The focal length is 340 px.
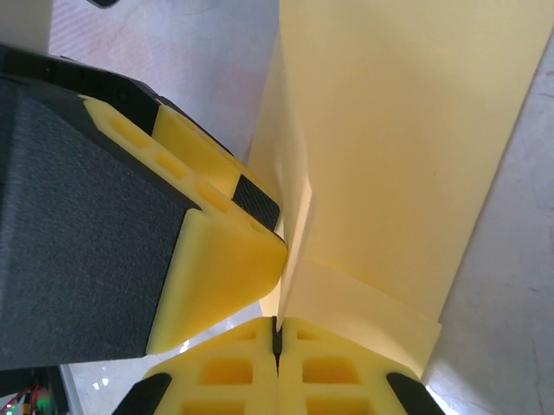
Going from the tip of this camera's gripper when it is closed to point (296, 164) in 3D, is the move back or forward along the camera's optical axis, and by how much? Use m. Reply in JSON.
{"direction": "forward", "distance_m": 0.035}

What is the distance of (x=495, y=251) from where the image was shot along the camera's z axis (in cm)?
8.4

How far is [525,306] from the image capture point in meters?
0.080

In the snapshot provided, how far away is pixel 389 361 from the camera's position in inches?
2.59

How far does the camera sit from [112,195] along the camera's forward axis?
6.3cm

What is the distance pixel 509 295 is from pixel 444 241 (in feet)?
0.063

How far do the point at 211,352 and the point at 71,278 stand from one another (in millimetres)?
32

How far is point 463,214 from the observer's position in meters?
0.089

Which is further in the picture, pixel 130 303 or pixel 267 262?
pixel 267 262

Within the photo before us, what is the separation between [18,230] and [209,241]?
3.5 centimetres

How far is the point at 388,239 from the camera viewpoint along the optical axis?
10.4 cm

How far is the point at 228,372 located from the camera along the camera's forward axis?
7.1 cm

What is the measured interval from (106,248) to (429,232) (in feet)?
0.269

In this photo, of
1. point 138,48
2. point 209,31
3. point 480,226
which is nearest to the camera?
point 480,226

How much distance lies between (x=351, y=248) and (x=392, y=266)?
0.049ft

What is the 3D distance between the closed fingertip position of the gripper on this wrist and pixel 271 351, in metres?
0.023

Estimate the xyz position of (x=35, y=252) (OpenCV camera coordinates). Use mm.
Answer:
(-45, 8, 64)

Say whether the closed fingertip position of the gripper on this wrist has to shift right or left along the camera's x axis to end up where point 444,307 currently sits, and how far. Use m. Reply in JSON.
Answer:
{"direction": "right", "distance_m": 0.045}

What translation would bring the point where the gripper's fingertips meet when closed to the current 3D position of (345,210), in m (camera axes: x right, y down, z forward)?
(0.023, -0.034, 0.022)

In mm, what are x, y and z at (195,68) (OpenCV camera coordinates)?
(-42, -76, 184)

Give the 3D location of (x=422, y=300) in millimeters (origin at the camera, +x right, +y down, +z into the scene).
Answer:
(43, 26, 97)

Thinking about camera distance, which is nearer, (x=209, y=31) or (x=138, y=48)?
(x=209, y=31)

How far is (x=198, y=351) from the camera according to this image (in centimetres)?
7.1

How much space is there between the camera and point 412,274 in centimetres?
9.9

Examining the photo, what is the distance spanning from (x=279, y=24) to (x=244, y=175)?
0.065 m

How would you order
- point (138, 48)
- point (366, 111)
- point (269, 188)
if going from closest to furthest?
1. point (366, 111)
2. point (269, 188)
3. point (138, 48)

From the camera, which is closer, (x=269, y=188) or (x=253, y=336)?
(x=253, y=336)
